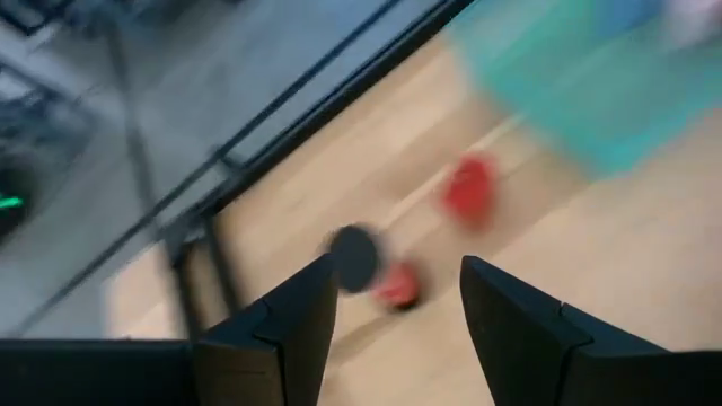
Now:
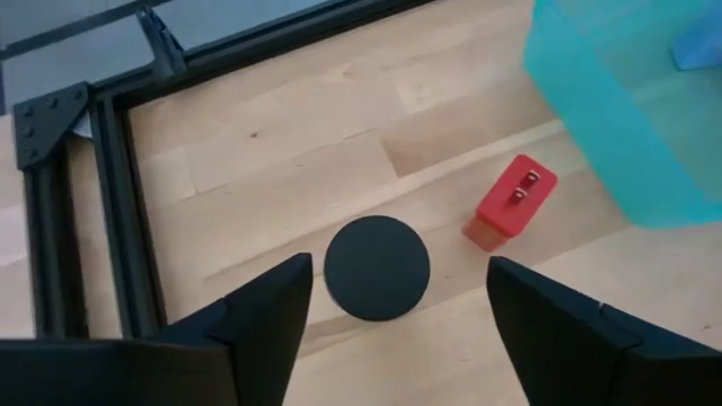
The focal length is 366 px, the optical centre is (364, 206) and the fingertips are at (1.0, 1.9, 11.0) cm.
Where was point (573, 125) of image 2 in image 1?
[518, 119]
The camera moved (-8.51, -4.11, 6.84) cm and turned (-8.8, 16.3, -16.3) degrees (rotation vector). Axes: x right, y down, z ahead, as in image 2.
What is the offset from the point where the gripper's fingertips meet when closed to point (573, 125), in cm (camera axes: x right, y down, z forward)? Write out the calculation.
Match in image 1: (518, 119)
Lens distortion: small
Corrected for the turn = (518, 119) rotated by (8.8, -16.3, 16.3) degrees = (435, 99)
Disparity in x = 435 - 573 = -138 px
Pixels from centre = 435 - 364 = 71 px
Depth = (focal length · move right - pixels from centre · move ahead) / disparity = (366 · (-8.51) - 71 · 6.84) / (-138) = (-3114.66 - 485.64) / (-138) = -3600.3 / (-138) = 26.1 cm
Right of the camera ≈ 15.1 cm
Down from the camera ≈ -5.8 cm
From the fingertips = (right, down, depth) - fingertips = (15.1, -5.8, 26.1) - (1.0, 1.9, 11.0) = (14.1, -7.7, 15.1) cm
Is that point where the fingertips would close? no
